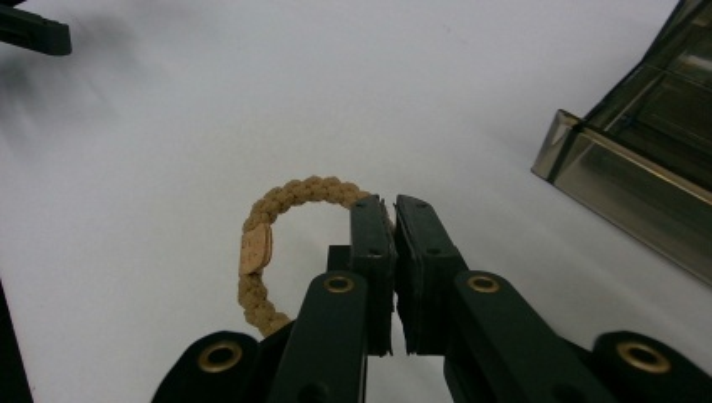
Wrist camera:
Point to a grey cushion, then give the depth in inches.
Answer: There isn't a grey cushion in this view.
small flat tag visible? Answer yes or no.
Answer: Yes
